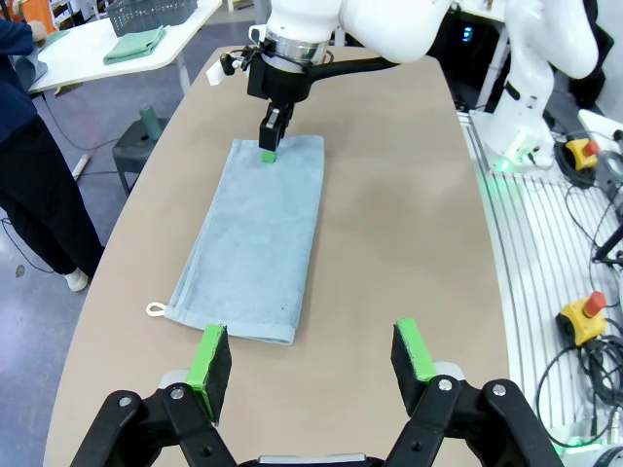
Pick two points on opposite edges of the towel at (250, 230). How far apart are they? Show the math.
True span ≈ 16.7 cm
Edges: (204, 222), (312, 243)
Apparent span = sqrt((312 - 204)^2 + (243 - 222)^2) = 110 px
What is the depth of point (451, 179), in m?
0.57
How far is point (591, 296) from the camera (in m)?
0.49
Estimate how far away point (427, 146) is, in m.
0.61
